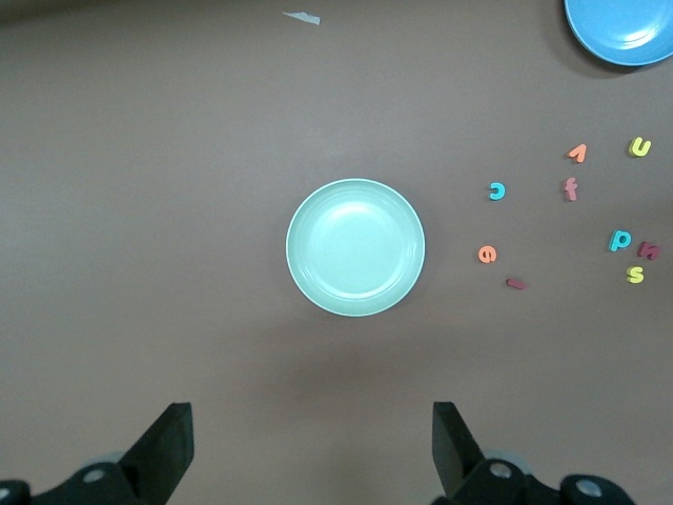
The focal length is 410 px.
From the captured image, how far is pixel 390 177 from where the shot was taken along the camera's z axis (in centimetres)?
59.3

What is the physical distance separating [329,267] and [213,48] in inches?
13.90

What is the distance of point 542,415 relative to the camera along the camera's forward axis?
630 millimetres

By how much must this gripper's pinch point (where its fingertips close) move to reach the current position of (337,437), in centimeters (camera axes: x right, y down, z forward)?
(0.6, 21.9, 47.1)

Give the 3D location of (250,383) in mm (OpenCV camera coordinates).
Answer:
(-137, 195, 627)

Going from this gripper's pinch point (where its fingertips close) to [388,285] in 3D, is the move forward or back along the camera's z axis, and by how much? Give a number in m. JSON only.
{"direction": "forward", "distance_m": 0.435}

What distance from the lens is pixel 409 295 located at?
0.61m

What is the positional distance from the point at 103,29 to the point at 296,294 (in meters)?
0.47

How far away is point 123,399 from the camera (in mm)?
631

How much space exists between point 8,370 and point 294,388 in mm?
445

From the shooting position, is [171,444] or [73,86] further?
[73,86]

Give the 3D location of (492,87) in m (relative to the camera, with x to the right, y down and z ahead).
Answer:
(0.219, -0.242, 0.579)

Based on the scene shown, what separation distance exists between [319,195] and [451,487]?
0.48m

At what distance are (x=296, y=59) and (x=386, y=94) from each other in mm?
138

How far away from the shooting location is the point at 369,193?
584 mm

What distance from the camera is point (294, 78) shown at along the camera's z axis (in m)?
0.58

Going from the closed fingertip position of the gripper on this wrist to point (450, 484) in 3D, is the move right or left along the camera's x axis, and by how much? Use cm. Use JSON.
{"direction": "right", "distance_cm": 4.5}

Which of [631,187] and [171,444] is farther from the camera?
[631,187]

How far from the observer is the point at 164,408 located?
2.073 feet

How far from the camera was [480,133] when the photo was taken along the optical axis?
586mm

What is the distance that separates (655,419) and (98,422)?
0.87m

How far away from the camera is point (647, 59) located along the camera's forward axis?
0.56m

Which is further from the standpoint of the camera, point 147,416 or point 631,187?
point 147,416

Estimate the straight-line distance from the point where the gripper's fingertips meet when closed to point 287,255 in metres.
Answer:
0.42

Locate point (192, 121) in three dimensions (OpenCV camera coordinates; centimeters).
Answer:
(-21.2, -19.6, 58.6)
